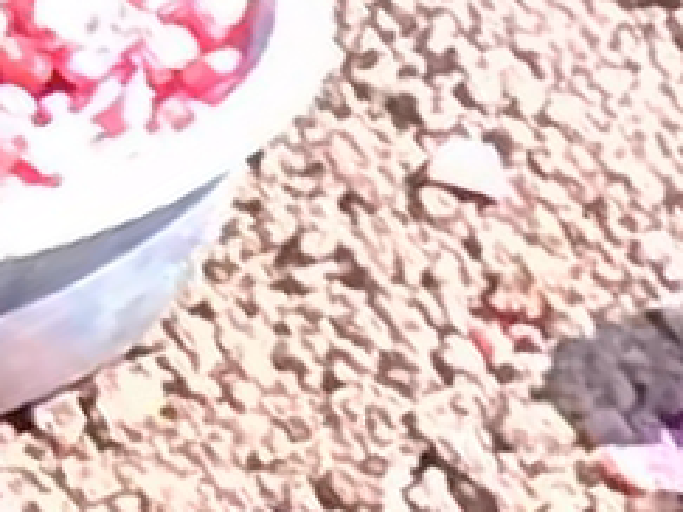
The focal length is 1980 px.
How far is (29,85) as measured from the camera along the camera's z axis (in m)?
0.705

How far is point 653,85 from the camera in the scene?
84.7 cm

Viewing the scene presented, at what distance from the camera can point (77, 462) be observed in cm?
63.9

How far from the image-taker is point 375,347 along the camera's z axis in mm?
685

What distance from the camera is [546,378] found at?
675 mm

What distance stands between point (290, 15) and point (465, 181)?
132 millimetres

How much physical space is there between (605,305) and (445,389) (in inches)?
3.07

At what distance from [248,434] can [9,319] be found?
103 mm

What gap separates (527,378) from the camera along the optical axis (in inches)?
26.60

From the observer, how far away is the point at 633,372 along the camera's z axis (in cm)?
67.0

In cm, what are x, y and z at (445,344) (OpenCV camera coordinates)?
(3.5, 3.0, 69.0)

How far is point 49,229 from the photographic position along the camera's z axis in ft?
1.817

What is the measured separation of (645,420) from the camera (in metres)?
0.661

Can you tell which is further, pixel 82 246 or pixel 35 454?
pixel 35 454

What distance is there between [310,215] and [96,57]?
11.1 centimetres

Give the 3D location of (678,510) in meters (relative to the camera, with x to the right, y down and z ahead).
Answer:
(0.101, 0.077, 0.611)

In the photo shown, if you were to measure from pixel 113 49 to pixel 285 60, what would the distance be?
88mm

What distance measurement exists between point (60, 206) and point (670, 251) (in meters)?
0.267

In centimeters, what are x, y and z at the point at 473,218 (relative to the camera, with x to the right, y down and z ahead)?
(4.9, -1.4, 75.6)
